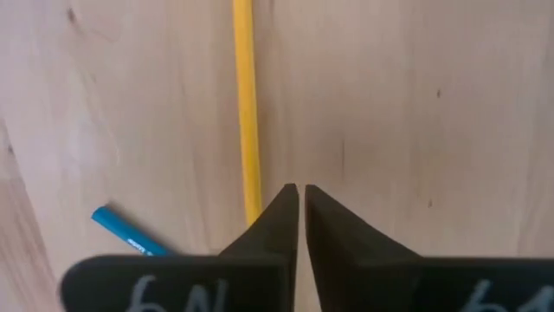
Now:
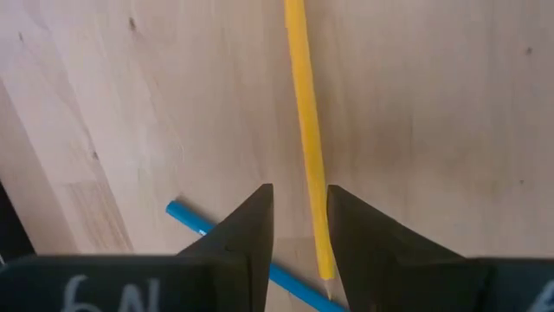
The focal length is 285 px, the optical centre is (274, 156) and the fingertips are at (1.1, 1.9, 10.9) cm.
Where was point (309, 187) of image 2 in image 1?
[245, 192]
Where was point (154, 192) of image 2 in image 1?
[80, 197]
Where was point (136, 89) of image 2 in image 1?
[69, 85]
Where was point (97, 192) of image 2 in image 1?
[7, 192]
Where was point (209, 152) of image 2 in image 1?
[145, 158]
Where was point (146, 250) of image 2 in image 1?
[64, 258]
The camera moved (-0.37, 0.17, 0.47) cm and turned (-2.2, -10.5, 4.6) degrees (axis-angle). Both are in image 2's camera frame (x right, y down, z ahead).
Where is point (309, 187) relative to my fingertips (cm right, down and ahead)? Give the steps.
Match in image 1: (245, 192)
Lens distortion: small
Corrected for the turn = (245, 192) rotated by (2.2, 10.5, -4.6) degrees = (300, 181)
Parallax in x = 300 - 309 = -9 px, too small to triangulate
Estimated depth: about 12.1 cm
Right of the camera = (x - centre x) * depth / focal length = (309 - 274) * 12.1 / 285 = 1.5 cm
Down from the camera = (y - centre y) * depth / focal length = (187 - 156) * 12.1 / 285 = 1.3 cm
From the fingertips = (right, down, depth) - fingertips = (1.5, 1.3, 12.1) - (1.1, 1.9, 10.9) = (0.4, -0.6, 1.2) cm
Between the fingers? maybe
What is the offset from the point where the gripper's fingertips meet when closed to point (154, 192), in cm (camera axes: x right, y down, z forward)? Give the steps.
Match in image 1: (80, 197)
Lens distortion: small
Corrected for the turn = (80, 197) rotated by (2.2, 10.5, -4.6) degrees = (152, 194)
Parallax in x = 152 - 154 = -2 px, too small to triangulate
Estimated depth: about 15.4 cm
Right of the camera = (x - centre x) * depth / focal length = (154 - 274) * 15.4 / 285 = -6.5 cm
Down from the camera = (y - centre y) * depth / focal length = (192 - 156) * 15.4 / 285 = 1.9 cm
From the fingertips = (right, down, depth) - fingertips = (-6.5, 1.9, 15.4) - (1.1, 1.9, 10.9) = (-7.6, 0.0, 4.5) cm
Between the fingers? no
